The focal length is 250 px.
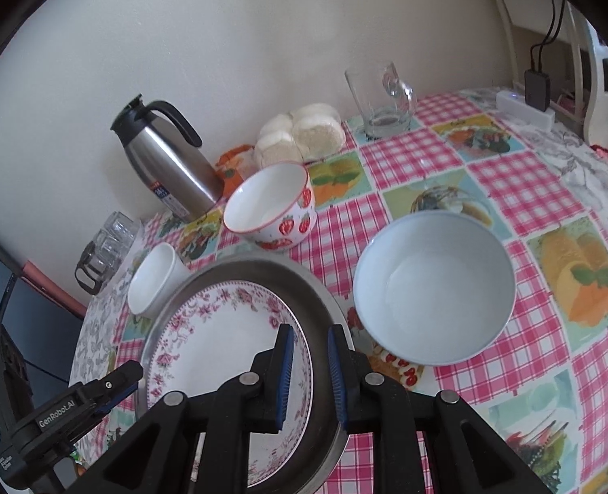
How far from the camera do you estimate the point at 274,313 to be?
7.48 inches

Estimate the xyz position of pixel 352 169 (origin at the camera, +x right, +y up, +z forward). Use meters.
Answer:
(0.067, 0.110, 0.333)

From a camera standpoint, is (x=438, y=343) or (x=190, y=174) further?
(x=190, y=174)

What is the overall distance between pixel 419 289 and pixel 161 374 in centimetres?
25.4

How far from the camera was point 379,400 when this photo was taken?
63 millimetres

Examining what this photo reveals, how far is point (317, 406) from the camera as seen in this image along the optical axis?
0.125m

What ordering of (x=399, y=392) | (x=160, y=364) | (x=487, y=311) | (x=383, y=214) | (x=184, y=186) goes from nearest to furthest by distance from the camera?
(x=399, y=392) < (x=487, y=311) < (x=160, y=364) < (x=383, y=214) < (x=184, y=186)

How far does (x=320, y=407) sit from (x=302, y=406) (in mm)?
20

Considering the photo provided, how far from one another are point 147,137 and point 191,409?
45.0 cm

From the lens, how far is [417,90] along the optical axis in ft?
1.361

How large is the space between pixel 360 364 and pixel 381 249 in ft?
0.368

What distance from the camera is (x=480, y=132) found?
10.73 inches

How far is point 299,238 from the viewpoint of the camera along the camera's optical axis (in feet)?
0.910

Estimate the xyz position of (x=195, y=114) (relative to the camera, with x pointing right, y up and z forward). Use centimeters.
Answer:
(-24.1, 30.0, 45.7)

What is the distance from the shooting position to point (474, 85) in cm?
37.4

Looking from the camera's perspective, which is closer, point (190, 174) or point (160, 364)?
point (160, 364)

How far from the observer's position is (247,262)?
0.222 meters

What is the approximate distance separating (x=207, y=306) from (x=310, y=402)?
14.3cm

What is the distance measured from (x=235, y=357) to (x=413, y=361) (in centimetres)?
15.4

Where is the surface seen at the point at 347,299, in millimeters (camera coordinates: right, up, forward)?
(40, -48, 222)

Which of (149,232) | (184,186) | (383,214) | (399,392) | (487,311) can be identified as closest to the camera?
(399,392)

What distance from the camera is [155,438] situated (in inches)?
1.88

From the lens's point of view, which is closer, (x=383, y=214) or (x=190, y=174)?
(x=383, y=214)
